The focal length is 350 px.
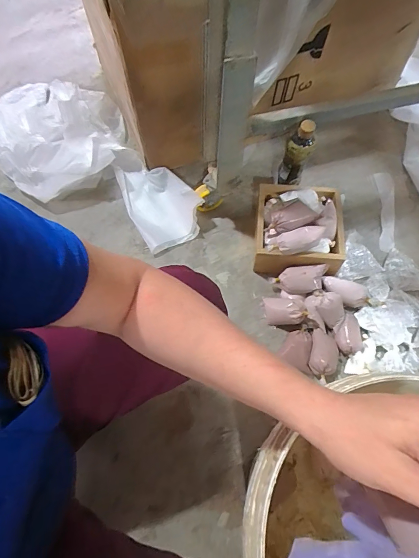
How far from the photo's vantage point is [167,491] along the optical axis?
0.627 m

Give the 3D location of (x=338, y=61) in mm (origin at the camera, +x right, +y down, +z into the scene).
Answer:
(305, -516, 814)

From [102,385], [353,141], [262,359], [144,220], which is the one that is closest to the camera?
[262,359]

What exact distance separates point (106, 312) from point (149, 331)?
0.135 ft

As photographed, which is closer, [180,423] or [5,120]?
[180,423]

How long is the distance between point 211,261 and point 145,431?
0.382 meters

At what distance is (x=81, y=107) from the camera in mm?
863

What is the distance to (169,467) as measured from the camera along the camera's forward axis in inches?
25.36

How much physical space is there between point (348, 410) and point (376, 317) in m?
0.532

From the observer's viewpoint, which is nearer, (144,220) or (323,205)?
(323,205)

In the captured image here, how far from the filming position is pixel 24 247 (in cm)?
21.7

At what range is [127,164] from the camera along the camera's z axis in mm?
873

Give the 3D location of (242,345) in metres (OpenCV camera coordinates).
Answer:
(0.027, 0.055, 0.291)

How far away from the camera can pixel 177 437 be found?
663mm

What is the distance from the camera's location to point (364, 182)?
89.5 cm

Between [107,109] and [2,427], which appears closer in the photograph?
[2,427]

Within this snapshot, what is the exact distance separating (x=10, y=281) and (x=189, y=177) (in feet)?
2.436

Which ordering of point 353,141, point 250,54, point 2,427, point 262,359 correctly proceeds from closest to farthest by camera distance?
point 2,427
point 262,359
point 250,54
point 353,141

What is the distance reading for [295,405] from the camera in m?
0.254

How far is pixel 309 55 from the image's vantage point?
0.744 meters

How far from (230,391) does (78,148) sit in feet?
2.354

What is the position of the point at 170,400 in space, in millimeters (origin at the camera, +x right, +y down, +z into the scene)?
(-77, 238, 687)

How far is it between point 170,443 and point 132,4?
741 mm
